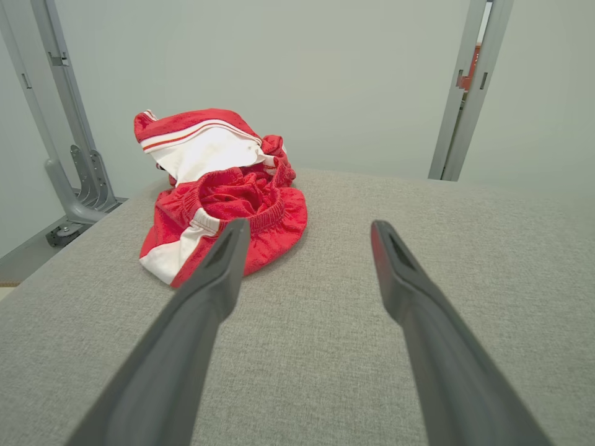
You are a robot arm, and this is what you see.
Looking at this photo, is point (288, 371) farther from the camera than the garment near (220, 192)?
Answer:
no
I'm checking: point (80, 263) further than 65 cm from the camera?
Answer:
no
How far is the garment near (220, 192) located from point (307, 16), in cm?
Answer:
about 53.7 cm
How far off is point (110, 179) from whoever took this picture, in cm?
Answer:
about 96.5 cm
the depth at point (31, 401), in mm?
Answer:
about 192 mm
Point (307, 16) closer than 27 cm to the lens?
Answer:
no
